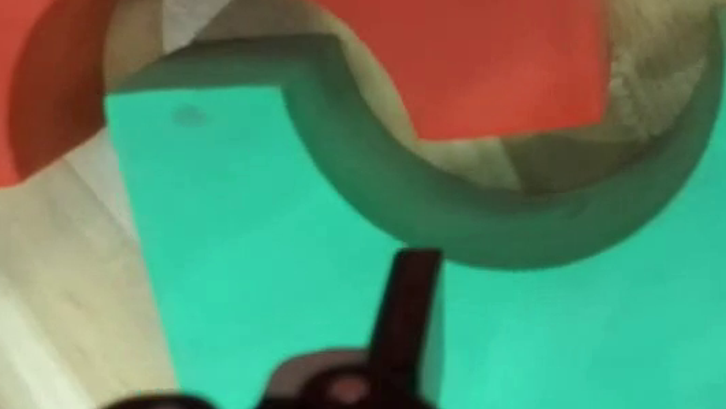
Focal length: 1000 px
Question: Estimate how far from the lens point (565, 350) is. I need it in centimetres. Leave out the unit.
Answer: 19.3

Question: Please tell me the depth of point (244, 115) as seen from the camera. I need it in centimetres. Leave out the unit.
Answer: 19.1

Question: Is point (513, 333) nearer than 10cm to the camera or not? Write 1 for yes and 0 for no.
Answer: 0

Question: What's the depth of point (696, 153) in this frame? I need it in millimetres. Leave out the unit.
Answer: 174

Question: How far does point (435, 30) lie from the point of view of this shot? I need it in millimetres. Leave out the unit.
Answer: 175

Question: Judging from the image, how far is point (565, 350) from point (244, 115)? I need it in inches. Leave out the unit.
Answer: 3.0

